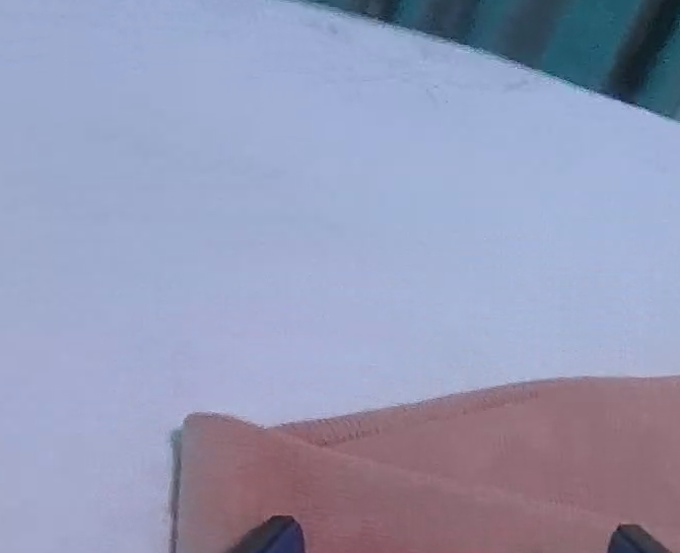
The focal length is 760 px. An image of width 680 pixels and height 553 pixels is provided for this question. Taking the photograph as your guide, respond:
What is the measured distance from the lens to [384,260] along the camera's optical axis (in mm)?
224

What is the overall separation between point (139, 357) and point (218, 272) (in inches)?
1.53

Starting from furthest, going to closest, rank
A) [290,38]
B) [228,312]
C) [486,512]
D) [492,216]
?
[290,38], [492,216], [228,312], [486,512]

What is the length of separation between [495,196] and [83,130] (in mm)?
145

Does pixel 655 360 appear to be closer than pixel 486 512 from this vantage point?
No

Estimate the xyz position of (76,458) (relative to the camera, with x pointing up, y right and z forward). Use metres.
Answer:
(-0.036, -0.055, 0.147)

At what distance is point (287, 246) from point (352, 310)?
0.030 m

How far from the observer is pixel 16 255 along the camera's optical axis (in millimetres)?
188

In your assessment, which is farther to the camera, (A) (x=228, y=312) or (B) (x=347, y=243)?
(B) (x=347, y=243)

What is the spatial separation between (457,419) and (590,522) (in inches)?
1.57

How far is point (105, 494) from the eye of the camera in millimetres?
142

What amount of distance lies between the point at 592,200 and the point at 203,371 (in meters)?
0.180

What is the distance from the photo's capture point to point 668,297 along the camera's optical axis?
248 mm

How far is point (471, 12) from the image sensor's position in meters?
1.175

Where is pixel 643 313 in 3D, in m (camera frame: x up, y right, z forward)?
(-0.011, 0.100, 0.237)

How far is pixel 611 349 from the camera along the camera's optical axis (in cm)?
21.7

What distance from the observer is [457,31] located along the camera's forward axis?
119.4 cm

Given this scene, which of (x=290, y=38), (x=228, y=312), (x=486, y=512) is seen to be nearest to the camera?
(x=486, y=512)

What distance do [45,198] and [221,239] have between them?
5.4 centimetres

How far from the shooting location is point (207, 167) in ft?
0.780

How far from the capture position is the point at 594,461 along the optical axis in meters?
0.173

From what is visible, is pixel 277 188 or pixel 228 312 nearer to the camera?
pixel 228 312

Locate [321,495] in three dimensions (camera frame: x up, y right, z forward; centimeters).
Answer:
(-4.3, -0.4, 14.5)
